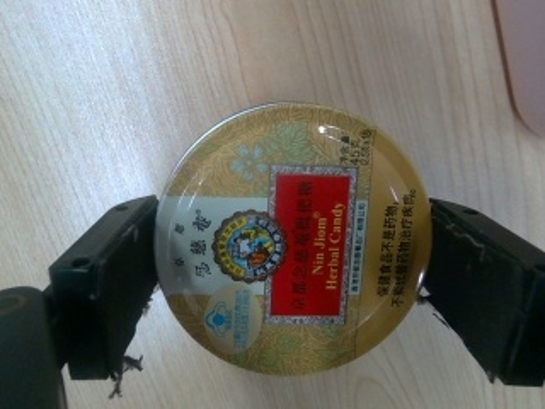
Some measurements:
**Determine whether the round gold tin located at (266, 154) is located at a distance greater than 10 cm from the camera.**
no

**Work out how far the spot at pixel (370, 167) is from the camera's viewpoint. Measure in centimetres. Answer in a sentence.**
Along the camera's viewing axis, the spot at pixel (370, 167) is 7.8 cm out.

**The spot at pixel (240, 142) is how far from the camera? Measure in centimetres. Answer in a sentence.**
The z-distance from the camera to the spot at pixel (240, 142) is 7.5 cm.

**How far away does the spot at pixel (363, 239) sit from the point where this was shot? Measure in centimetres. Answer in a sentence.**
The distance from the camera to the spot at pixel (363, 239) is 8.2 cm.

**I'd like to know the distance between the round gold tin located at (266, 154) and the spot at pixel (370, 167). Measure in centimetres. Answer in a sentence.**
In the real scene, the round gold tin located at (266, 154) and the spot at pixel (370, 167) are separated by 2.2 cm, point to point.

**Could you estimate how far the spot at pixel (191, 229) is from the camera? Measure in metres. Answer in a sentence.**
The z-distance from the camera to the spot at pixel (191, 229) is 0.078 m.

